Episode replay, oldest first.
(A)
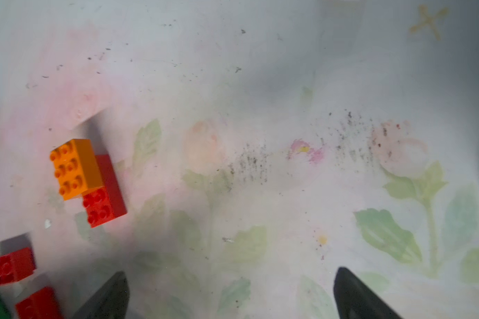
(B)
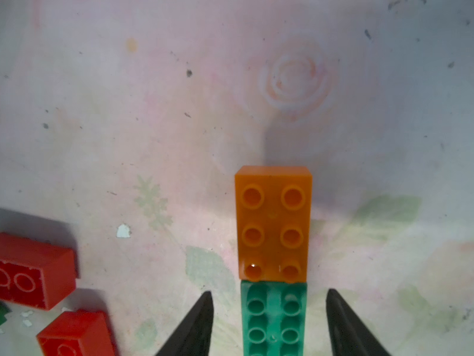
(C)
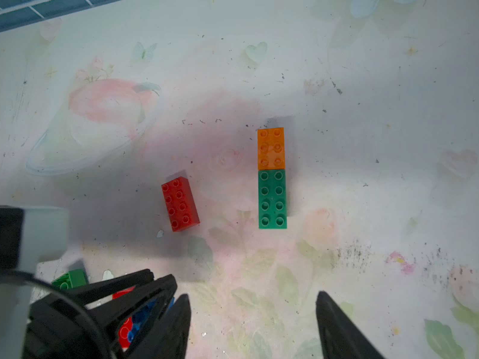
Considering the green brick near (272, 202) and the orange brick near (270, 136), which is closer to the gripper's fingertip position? green brick
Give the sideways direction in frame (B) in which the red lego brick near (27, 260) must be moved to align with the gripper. right
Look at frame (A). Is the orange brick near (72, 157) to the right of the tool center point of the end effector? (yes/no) No
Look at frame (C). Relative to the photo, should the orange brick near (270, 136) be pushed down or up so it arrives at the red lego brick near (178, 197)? down
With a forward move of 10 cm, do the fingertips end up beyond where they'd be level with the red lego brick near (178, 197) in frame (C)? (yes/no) No
